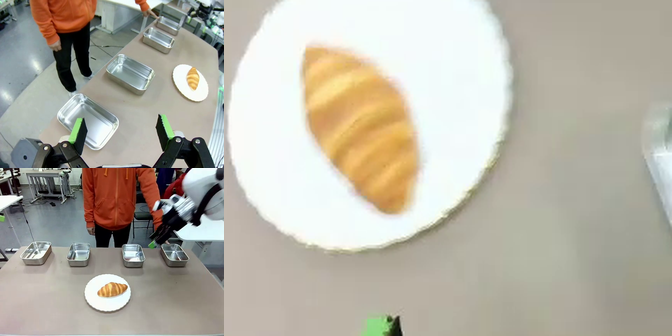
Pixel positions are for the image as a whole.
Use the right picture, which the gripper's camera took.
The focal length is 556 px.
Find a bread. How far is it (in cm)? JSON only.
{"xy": [360, 127], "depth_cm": 34.5}
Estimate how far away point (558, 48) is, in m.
0.39
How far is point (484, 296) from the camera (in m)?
0.36
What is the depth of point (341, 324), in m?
0.36
